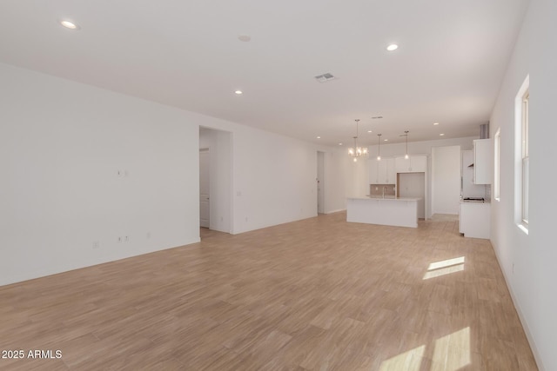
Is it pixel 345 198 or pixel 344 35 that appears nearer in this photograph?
pixel 344 35

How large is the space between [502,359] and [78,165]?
5831 mm

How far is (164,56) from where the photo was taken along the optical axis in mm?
3383

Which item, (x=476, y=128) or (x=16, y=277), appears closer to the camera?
(x=16, y=277)

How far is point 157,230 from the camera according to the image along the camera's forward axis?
18.0ft

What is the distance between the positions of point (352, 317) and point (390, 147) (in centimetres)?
927

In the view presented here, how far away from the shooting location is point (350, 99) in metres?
5.05

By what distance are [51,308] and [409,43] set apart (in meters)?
5.10

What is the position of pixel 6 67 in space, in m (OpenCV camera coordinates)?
(-3.82, -1.66, 3.67)

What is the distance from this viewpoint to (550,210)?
5.66ft

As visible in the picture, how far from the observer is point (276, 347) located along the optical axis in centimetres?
221

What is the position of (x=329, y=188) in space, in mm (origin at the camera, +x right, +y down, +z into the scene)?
(2252, 116, 11570)

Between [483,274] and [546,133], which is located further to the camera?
[483,274]

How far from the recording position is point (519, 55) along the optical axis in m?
2.83

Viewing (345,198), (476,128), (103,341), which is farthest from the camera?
(345,198)

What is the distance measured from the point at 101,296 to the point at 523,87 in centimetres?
534

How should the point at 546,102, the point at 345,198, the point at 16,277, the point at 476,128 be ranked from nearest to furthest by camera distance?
the point at 546,102, the point at 16,277, the point at 476,128, the point at 345,198

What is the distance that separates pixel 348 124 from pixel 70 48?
6.01 m

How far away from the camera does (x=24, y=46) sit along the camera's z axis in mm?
3188

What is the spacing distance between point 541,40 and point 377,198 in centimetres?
722

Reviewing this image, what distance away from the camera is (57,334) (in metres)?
2.45

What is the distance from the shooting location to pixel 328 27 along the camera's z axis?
274 cm

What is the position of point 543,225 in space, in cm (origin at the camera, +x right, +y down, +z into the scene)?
(192, 29, 190)
